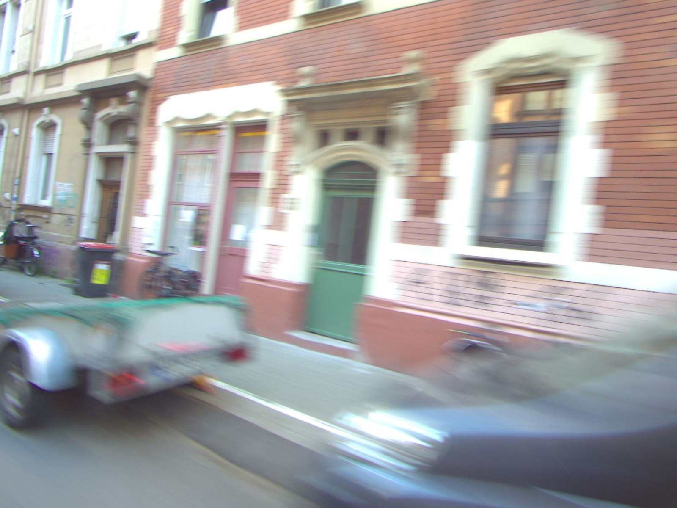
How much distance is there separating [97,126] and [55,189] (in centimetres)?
228

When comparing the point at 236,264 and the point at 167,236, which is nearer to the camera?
the point at 236,264

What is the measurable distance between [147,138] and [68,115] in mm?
3709

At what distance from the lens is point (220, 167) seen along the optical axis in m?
7.93

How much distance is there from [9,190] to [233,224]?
8.59m

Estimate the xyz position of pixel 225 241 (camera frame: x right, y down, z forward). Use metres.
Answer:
(-2.25, -0.23, 8.10)

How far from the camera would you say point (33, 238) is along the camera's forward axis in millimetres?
10769

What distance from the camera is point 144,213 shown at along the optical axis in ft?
29.9

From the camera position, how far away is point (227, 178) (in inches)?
320

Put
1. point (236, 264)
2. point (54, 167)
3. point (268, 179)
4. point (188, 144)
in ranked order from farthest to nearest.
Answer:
point (54, 167) → point (188, 144) → point (236, 264) → point (268, 179)

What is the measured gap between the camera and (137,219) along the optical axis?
30.1 ft

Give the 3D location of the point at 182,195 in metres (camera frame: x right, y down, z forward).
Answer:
(-3.49, -1.20, 9.21)

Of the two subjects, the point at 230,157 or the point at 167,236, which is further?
the point at 167,236

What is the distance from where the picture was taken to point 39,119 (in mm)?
12104

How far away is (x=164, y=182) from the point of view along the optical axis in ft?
29.5

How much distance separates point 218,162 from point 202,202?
1.29 meters

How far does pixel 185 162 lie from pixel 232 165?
178cm

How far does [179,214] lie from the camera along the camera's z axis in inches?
361

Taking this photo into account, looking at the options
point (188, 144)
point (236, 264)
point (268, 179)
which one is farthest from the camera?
point (188, 144)

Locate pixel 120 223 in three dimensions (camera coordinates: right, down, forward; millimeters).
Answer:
(-4922, -644, 9451)

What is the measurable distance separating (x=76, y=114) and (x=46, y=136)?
2.04 meters

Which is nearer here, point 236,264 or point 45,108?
point 236,264

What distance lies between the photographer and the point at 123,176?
10114 mm
